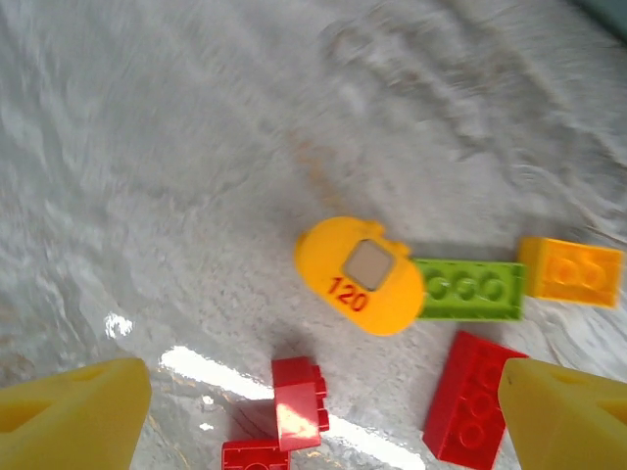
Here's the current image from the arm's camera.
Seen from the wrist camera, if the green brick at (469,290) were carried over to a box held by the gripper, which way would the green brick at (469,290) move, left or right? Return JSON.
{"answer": "left"}
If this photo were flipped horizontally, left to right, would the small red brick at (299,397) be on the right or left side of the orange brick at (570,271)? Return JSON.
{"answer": "right"}
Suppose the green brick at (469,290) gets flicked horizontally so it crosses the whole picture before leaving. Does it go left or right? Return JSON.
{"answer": "left"}
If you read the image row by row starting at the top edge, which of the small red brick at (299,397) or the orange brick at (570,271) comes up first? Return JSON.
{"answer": "the orange brick"}
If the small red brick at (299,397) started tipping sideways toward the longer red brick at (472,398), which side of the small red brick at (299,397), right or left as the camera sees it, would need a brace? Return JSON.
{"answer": "right"}
